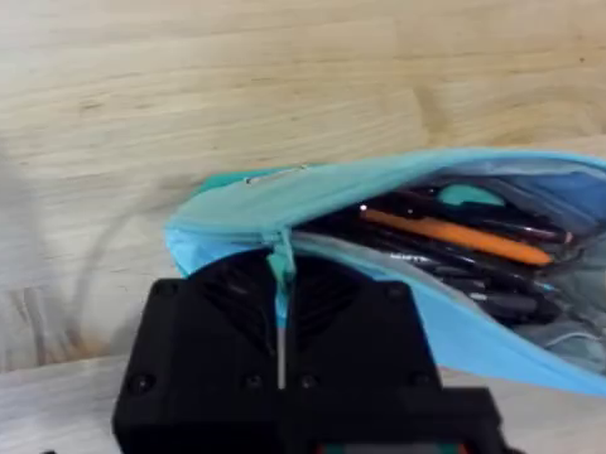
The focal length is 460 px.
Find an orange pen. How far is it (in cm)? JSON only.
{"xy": [455, 236], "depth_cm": 24.7}
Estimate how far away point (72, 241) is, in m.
0.27
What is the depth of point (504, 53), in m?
0.30
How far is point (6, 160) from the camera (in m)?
0.27
